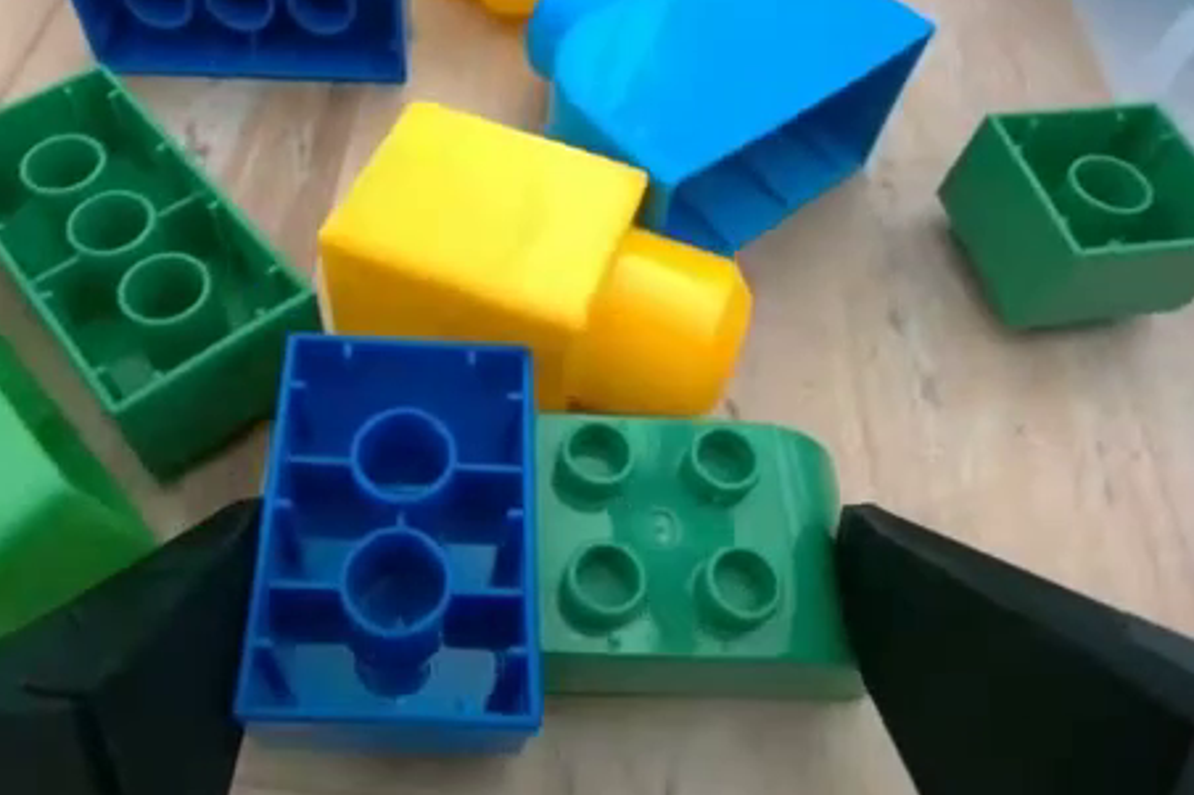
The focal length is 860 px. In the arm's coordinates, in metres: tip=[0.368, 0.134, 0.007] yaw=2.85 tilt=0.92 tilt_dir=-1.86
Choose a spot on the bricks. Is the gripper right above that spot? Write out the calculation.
Bricks: pixel (397, 540)
Spot straight below the gripper: (567, 538)
Offset right in the picture: about -0.019 m
Offset up in the picture: about -0.009 m
Picture right, in the arm's axes = (cos(yaw), sin(yaw)) = (cos(2.85), sin(2.85)) = (-0.958, 0.287)
Picture up, in the arm's axes = (-sin(yaw), cos(yaw)) = (-0.287, -0.958)
Move = offset right * picture right + offset up * picture up = -0.019 * (-0.958, 0.287) + (-0.009) * (-0.287, -0.958) = (0.021, 0.003) m
Goal = tip + move = (0.368, 0.134) + (0.021, 0.003) = (0.389, 0.137) m
Distance to move = sqrt(0.021^2 + 0.003^2) = 0.021 m
Lined up (within 0.02 m)? 0.021 >= 0.02, so no
